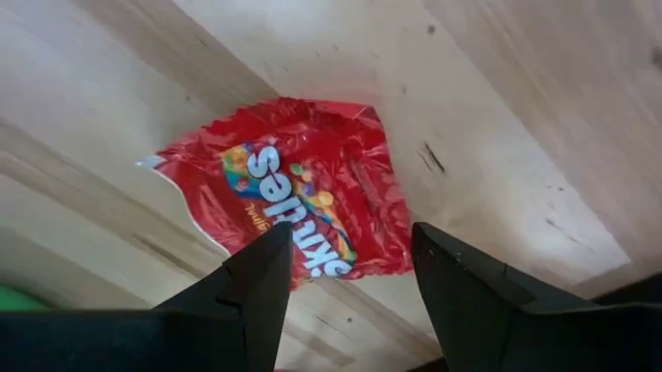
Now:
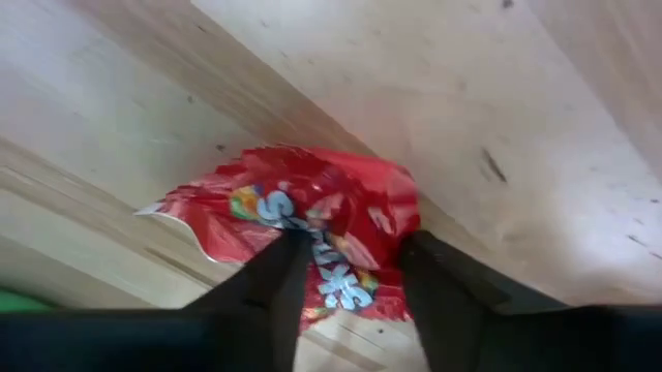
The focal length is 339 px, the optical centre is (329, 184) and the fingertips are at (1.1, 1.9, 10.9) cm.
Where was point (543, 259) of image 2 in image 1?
[489, 241]
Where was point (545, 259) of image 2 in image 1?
[490, 241]
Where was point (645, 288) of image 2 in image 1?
[569, 269]
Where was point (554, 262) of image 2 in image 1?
[497, 244]
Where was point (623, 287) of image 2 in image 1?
[553, 269]
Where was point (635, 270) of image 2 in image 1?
[559, 252]
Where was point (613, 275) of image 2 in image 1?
[544, 256]
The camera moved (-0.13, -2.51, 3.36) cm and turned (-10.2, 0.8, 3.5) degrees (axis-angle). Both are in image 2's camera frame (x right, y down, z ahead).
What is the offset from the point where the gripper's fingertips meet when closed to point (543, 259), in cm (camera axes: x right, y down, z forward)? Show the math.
Match in image 1: (489, 241)
Lens distortion: small
With the camera's turn undone = (489, 241) rotated by (10.2, -0.8, -3.5) degrees = (483, 170)
Disparity in y = 170 − 259 = -89 px
Pixels from centre = 170 − 184 = -14 px
Depth = (focal length × move down − pixels from centre × move ahead) / disparity = (339 × (-2.51) − (-14) × 3.36) / (-89) = (-850.89 − (-47.04)) / (-89) = -803.85 / (-89) = 9.0 cm
Right of the camera = (x − centre x) × depth / focal length = (543 − 329) × 9.0 / 339 = 5.7 cm
Down from the camera = (y − centre y) × depth / focal length = (259 − 184) × 9.0 / 339 = 2.0 cm
Offset = (right, down, depth) − fingertips = (5.7, 2.0, 9.0) − (1.1, 1.9, 10.9) = (4.6, 0.1, -1.9) cm
Between the fingers? maybe
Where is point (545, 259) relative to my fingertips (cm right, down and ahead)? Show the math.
Match in image 1: (490, 241)
Lens distortion: small
With the camera's turn undone = (490, 241) rotated by (10.2, -0.8, -3.5) degrees = (484, 170)
Disparity in y = 170 − 259 = -89 px
Pixels from centre = 170 − 184 = -14 px
Depth = (focal length × move down − pixels from centre × move ahead) / disparity = (339 × (-2.51) − (-14) × 3.36) / (-89) = (-850.89 − (-47.04)) / (-89) = -803.85 / (-89) = 9.0 cm
Right of the camera = (x − centre x) × depth / focal length = (545 − 329) × 9.0 / 339 = 5.7 cm
Down from the camera = (y − centre y) × depth / focal length = (259 − 184) × 9.0 / 339 = 2.0 cm
Offset = (right, down, depth) − fingertips = (5.7, 2.0, 9.0) − (1.1, 1.9, 10.9) = (4.6, 0.1, -1.9) cm
Between the fingers? maybe
